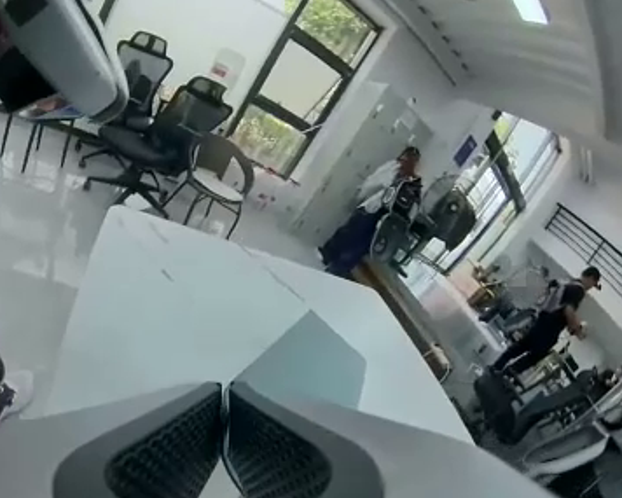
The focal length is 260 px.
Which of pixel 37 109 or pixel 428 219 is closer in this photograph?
pixel 37 109

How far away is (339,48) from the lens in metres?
2.75

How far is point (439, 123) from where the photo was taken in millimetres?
3489

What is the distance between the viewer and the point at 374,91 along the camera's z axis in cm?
255.6

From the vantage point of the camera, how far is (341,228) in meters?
2.74

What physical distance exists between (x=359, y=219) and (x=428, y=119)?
199.3 cm

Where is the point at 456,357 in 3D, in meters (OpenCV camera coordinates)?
(1.567, 1.087, 2.652)

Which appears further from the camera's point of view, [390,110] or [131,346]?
[390,110]

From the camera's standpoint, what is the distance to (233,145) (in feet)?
6.13

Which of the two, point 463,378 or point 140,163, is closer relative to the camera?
point 140,163

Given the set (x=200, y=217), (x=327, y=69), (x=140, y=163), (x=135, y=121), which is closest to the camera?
(x=140, y=163)

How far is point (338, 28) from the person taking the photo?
260.2cm

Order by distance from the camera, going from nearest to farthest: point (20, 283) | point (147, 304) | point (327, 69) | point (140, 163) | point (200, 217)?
point (147, 304), point (20, 283), point (140, 163), point (200, 217), point (327, 69)

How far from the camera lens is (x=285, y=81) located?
9.003 feet

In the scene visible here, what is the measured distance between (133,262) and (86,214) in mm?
1530

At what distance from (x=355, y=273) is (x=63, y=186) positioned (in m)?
2.87

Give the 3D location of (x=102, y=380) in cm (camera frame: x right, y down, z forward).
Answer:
(-16.7, 11.3, 15.9)

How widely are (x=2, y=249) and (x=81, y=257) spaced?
41.6 cm

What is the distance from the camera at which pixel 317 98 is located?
3.01 meters

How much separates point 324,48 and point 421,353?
10.774 ft

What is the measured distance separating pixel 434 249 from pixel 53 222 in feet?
19.65

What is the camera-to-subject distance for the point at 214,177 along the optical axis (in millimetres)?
1821

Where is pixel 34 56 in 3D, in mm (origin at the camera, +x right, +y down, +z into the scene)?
(-123, -98, 64)
